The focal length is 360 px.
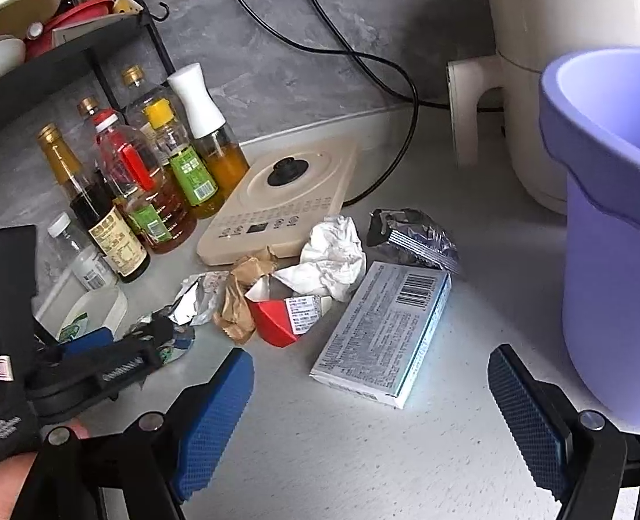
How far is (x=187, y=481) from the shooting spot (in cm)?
6.8

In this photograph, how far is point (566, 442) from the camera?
5.8 cm

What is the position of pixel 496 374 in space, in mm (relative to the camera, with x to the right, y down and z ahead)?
(56, 38, 101)

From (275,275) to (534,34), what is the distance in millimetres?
271

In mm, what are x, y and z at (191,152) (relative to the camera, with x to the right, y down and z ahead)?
(-183, -148, 464)

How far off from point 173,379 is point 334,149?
0.334m

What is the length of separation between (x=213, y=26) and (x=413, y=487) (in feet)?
1.840

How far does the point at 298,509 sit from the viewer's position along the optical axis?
7.20 inches

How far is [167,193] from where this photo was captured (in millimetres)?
457

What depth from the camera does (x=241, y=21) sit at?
1.328 ft

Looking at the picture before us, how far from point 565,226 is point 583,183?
0.215m

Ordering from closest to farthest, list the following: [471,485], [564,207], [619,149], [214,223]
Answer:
[619,149], [471,485], [564,207], [214,223]

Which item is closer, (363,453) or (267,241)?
(363,453)

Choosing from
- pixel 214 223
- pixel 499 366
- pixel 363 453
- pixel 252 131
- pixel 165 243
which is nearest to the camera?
pixel 499 366

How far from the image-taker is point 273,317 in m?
0.269

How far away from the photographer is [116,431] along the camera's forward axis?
277 millimetres

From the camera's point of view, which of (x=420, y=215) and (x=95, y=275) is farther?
(x=95, y=275)

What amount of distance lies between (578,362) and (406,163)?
317 mm

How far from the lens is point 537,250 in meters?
0.254

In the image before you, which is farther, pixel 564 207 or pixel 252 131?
pixel 252 131

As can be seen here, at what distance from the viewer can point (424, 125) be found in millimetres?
438

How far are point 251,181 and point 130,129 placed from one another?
187 mm

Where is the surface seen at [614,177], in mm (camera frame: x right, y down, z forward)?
(79, -23, 71)
